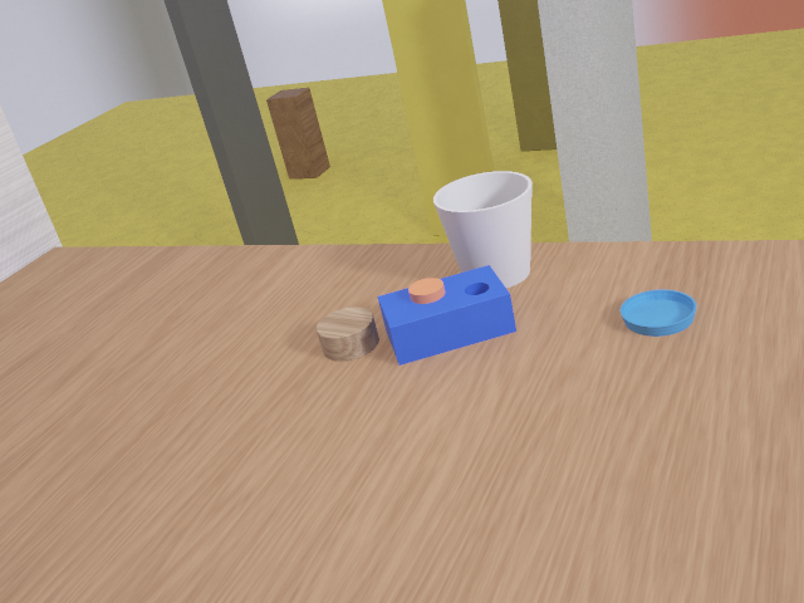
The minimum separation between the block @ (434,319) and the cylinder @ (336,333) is 0.7cm.
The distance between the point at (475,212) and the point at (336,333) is 15.0cm.
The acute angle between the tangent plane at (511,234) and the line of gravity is 9°.
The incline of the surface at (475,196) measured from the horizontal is 81°.
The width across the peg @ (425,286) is 2.8cm.
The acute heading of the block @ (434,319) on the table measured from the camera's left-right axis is 11°.
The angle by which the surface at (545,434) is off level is 0°.
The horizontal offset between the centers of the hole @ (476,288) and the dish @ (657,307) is 13.7cm.
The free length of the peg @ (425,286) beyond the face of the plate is 0.8cm.
